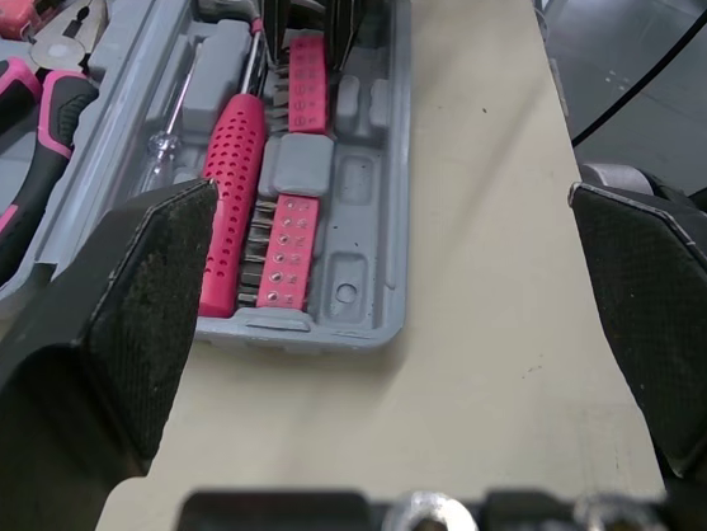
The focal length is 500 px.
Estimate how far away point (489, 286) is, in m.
0.189
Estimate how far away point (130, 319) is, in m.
0.063
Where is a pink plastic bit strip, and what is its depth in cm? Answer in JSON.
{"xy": [284, 280], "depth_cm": 16.9}
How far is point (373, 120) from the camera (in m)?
0.218
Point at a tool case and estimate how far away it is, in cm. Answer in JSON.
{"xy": [151, 42], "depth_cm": 22.5}
